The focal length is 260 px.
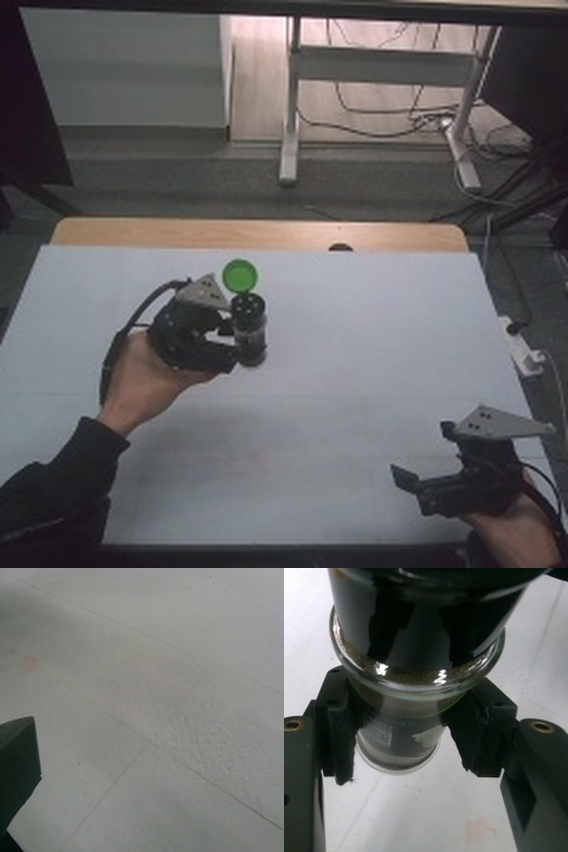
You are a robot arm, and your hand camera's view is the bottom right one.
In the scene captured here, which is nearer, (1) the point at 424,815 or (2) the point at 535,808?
(2) the point at 535,808

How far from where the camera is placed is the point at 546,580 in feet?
1.417

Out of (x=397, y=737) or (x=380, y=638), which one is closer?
(x=380, y=638)

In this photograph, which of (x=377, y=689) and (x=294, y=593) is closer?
(x=377, y=689)

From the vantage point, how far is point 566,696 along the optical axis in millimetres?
322

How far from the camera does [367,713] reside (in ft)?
0.308

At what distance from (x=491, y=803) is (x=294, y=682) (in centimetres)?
22.8

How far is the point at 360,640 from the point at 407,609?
0.73 inches

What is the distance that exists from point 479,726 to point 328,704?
1.99 inches

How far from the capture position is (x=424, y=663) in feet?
0.219

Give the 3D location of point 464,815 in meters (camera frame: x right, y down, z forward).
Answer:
(0.032, 0.092, 0.231)

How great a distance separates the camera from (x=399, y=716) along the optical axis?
8.7cm

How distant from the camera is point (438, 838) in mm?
217

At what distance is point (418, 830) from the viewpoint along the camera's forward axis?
21.6cm

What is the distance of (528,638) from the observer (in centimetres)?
35.9

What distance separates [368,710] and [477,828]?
0.597 ft

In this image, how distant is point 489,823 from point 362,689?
0.198 meters

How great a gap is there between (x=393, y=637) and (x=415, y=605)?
0.011m

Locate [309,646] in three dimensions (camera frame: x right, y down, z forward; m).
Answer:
(-0.134, -0.074, 0.279)

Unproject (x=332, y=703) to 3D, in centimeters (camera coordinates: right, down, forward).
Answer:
(-3.1, -0.2, 8.2)

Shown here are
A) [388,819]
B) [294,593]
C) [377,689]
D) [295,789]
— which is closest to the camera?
[295,789]

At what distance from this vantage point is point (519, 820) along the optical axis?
7.5 centimetres

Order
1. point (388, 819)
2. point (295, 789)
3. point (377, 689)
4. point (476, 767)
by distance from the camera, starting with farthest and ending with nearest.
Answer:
point (388, 819) → point (476, 767) → point (377, 689) → point (295, 789)
